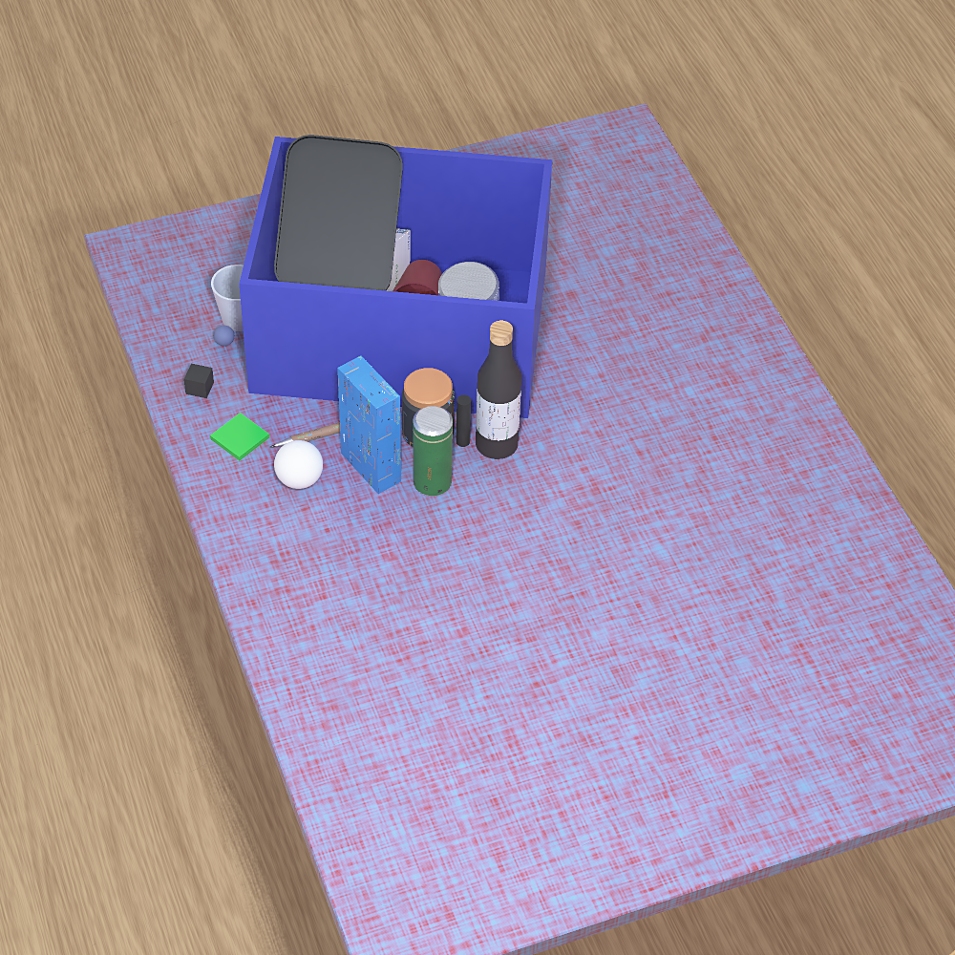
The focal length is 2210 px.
Question: What's the camera depth reading for the bottle at column 498, row 396 in m? Answer in JSON.
Answer: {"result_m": 2.98}

Question: Range to the spot at pixel column 173, row 496 in m? Answer in JSON.
Answer: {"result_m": 3.83}

Question: What is the distance between the camera and the ball at column 223, row 335 in m? Answer in JSON.
Answer: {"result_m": 3.19}

